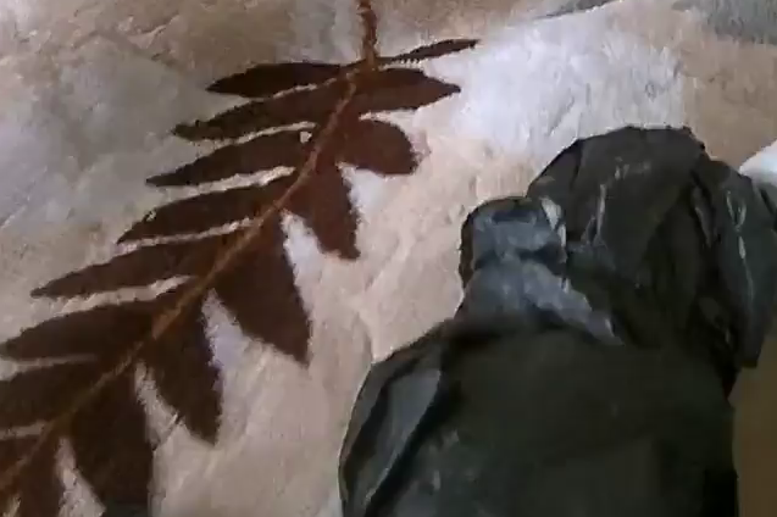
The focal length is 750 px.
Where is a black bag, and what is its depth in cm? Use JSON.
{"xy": [538, 487], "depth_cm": 7.6}
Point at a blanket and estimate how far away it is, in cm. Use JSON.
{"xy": [77, 206], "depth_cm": 13.5}
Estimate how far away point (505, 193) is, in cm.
13.2
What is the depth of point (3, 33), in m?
0.136
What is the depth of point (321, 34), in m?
0.164
